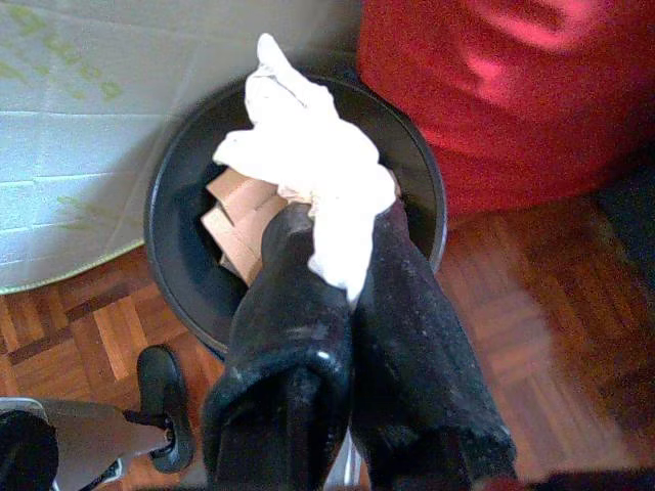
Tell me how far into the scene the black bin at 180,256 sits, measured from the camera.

Depth: 43.4cm.

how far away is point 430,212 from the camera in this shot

38.2cm.

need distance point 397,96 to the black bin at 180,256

It comes to 27.1cm.

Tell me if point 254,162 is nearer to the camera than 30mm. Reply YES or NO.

NO

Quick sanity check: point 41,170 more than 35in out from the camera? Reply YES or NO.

NO

